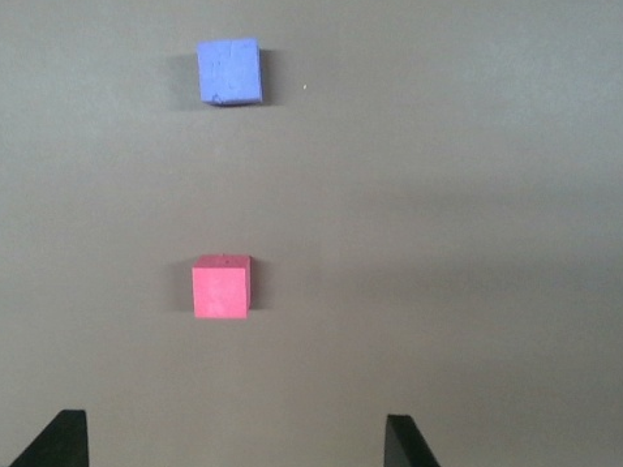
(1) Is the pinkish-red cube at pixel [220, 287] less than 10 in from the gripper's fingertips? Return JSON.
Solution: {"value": false}
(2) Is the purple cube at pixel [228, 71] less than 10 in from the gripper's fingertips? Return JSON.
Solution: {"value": false}
